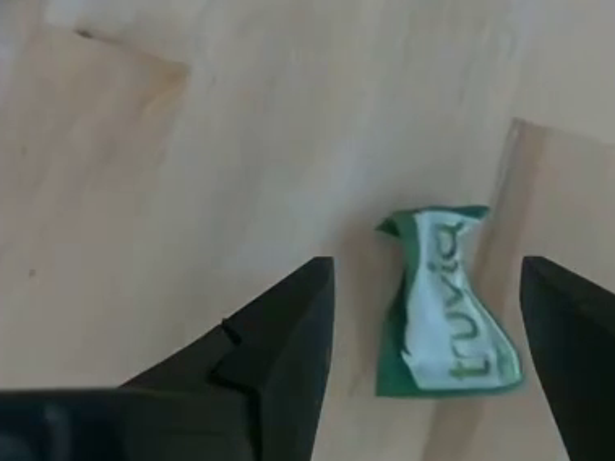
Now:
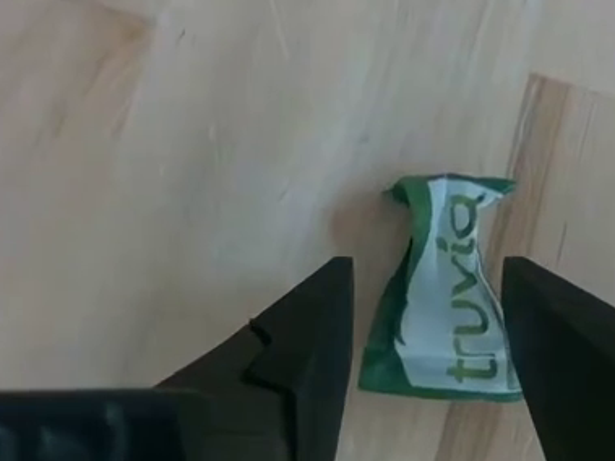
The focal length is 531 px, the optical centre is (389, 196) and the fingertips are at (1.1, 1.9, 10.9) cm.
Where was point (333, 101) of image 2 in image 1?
[341, 141]
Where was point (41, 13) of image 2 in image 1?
[94, 59]
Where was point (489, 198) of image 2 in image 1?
[467, 225]
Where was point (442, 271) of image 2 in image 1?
[434, 289]
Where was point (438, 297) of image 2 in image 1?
[433, 311]
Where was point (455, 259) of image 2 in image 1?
[444, 278]
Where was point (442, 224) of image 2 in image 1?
[429, 250]
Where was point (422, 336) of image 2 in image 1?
[424, 346]
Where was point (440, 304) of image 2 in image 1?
[435, 317]
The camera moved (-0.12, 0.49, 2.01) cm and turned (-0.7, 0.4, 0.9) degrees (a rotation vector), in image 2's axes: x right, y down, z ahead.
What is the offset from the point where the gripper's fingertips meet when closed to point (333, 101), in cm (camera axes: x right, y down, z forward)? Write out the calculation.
In image 1: (341, 141)
Lens distortion: small
Without the rotation = (341, 141) rotated by (0.7, -0.4, -0.9) degrees = (336, 135)
Parallax in y = 135 - 101 = 34 px
Pixels from centre = 135 - 196 = -61 px
Depth = (focal length · move down - pixels from centre · move ahead) / parallax = (531 · 0.49 - (-61) · 2.01) / 34 = (260.19 - (-122.61)) / 34 = 382.8 / 34 = 11.3 cm
Right of the camera = (x - centre x) · depth / focal length = (333 - 389) · 11.3 / 531 = -1.2 cm
Down from the camera = (y - centre y) · depth / focal length = (101 - 196) · 11.3 / 531 = -2.0 cm
Offset = (right, down, depth) - fingertips = (-1.2, -2.0, 11.3) - (1.1, 1.9, 10.9) = (-2.3, -3.9, 0.4) cm
Would closing now pinch that exact spot? no
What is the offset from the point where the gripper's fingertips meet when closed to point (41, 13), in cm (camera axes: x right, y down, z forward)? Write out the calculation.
In image 1: (94, 59)
Lens distortion: small
Without the rotation = (94, 59) rotated by (0.7, -0.4, -0.9) degrees = (86, 56)
Parallax in x = 86 - 41 = 45 px
Pixels from centre = 86 - 389 = -303 px
Depth = (focal length · move right - pixels from centre · move ahead) / parallax = (531 · (-0.12) - (-303) · 2.01) / 45 = (-63.72 - (-609.03)) / 45 = 545.31 / 45 = 12.1 cm
Right of the camera = (x - centre x) · depth / focal length = (41 - 389) · 12.1 / 531 = -7.9 cm
Down from the camera = (y - centre y) · depth / focal length = (13 - 196) · 12.1 / 531 = -4.2 cm
Offset = (right, down, depth) - fingertips = (-7.9, -4.2, 12.1) - (1.1, 1.9, 10.9) = (-9.0, -6.1, 1.2) cm
Would closing now pinch that exact spot? no
